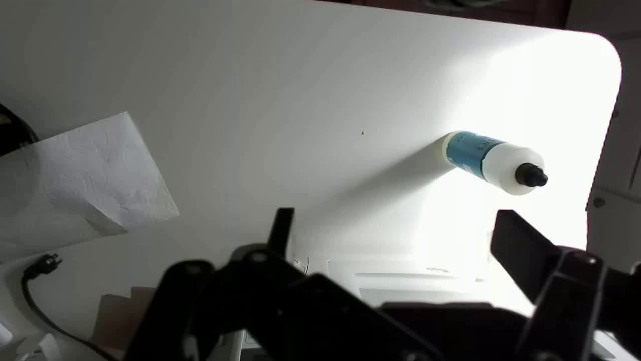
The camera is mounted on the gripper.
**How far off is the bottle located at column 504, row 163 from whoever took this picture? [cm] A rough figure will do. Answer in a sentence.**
The camera is separated from the bottle located at column 504, row 163 by 45 cm.

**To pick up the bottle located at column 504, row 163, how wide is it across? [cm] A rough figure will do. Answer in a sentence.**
The bottle located at column 504, row 163 is roughly 6 cm across.

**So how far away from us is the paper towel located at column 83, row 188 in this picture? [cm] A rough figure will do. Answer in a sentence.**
Measured from the camera, the paper towel located at column 83, row 188 is 56 cm away.

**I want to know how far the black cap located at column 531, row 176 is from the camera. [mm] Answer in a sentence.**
The camera is separated from the black cap located at column 531, row 176 by 434 mm.

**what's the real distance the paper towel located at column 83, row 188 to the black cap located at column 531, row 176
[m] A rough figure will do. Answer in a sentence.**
From the paper towel located at column 83, row 188 to the black cap located at column 531, row 176 it is 0.62 m.

